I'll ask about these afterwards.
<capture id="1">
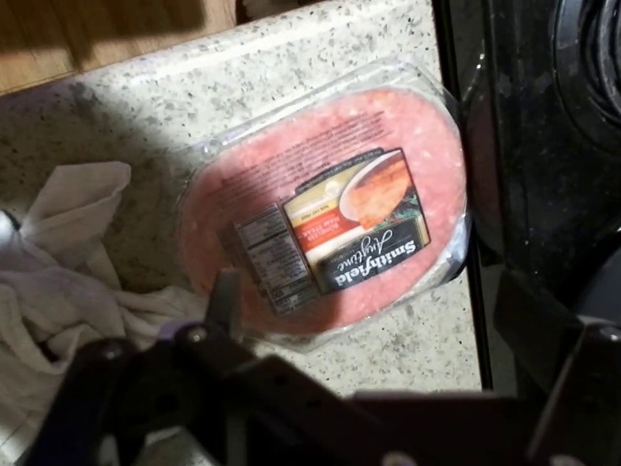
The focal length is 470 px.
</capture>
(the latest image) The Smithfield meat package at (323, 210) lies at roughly 34 cm from the camera.
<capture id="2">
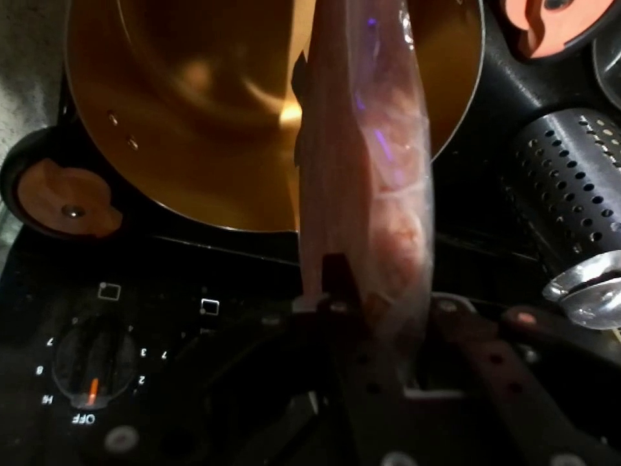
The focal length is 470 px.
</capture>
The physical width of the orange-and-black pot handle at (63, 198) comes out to 5 cm.
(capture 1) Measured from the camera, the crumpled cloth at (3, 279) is 26 cm away.
